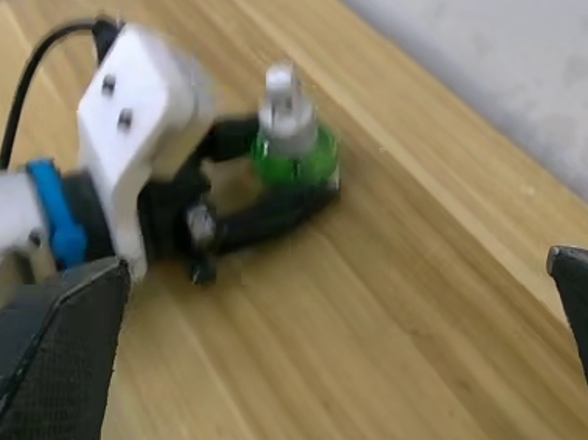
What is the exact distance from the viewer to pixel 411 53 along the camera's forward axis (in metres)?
0.44

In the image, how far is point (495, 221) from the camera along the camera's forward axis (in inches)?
12.87

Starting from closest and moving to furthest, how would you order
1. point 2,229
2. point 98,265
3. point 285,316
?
point 98,265 < point 2,229 < point 285,316

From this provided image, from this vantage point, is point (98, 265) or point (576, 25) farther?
point (576, 25)

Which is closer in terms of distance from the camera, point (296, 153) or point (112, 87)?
point (112, 87)

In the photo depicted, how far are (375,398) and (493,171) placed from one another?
145 mm

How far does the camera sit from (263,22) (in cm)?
44.5

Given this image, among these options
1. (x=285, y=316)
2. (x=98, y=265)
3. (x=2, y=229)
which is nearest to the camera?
(x=98, y=265)

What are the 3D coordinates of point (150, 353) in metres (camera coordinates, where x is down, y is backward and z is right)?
(0.069, -0.318, -0.075)

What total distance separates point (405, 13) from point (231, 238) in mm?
219

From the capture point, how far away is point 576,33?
0.30 meters

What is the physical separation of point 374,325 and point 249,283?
0.231ft

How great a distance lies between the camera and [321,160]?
1.093 ft

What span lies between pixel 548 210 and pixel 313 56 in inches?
7.34

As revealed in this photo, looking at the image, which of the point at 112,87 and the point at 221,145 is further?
the point at 221,145

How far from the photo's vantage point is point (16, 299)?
81mm

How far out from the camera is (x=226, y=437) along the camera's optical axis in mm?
289

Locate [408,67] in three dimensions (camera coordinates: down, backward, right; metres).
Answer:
(-0.100, -0.397, 0.075)

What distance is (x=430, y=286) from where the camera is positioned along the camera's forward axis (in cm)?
31.3

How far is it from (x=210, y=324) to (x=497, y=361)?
0.471ft

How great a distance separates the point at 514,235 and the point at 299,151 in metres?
0.12

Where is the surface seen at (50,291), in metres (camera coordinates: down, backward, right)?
(0.010, -0.082, -0.033)

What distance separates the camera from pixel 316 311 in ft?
1.04
